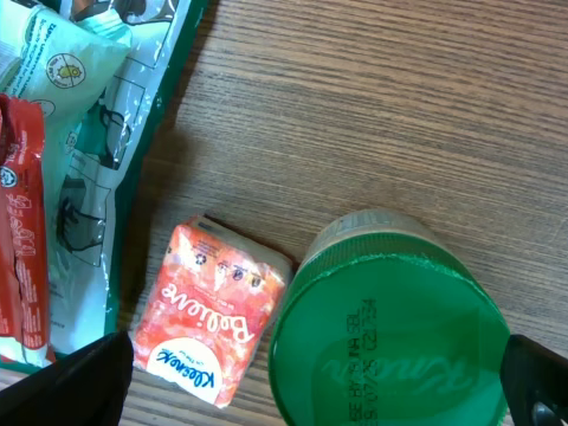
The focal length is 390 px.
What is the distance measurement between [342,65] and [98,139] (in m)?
0.11

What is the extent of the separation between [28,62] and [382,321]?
0.499 feet

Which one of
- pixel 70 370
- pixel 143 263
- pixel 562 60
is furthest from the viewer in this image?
pixel 143 263

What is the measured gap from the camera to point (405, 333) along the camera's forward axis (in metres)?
0.09

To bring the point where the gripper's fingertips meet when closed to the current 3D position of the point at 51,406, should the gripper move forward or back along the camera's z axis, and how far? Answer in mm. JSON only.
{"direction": "back", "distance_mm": 24}

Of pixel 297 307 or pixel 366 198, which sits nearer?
pixel 297 307

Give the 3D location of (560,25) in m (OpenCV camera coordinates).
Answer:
(0.116, -0.079, 0.150)

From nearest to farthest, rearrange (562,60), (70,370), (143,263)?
(70,370), (562,60), (143,263)

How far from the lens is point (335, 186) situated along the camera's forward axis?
17.8 centimetres

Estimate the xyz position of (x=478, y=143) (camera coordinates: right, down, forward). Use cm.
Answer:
(8.6, -3.1, 16.3)

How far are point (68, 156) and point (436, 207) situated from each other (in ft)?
0.57

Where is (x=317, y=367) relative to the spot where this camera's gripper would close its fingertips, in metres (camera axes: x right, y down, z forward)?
(0.001, 0.005, 0.002)

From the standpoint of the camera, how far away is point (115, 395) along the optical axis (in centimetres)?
9.1

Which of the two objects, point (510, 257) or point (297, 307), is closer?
point (297, 307)

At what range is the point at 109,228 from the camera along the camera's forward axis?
0.18 m

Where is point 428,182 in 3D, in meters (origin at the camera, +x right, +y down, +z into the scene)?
(0.066, -0.014, 0.169)

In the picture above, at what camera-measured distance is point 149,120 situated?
178mm

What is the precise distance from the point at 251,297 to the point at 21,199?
0.09m

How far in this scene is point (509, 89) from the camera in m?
0.16

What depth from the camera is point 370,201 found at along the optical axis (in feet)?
0.58

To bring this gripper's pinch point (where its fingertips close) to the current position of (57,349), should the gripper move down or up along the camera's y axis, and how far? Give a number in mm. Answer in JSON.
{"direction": "down", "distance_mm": 36}

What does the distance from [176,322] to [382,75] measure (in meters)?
0.14

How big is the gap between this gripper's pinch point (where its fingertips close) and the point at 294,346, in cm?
0.6

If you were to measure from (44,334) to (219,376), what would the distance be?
0.08 metres

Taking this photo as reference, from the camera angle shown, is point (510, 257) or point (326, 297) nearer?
point (326, 297)

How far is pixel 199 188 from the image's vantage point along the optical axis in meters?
0.19

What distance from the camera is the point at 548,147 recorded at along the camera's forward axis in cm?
15.8
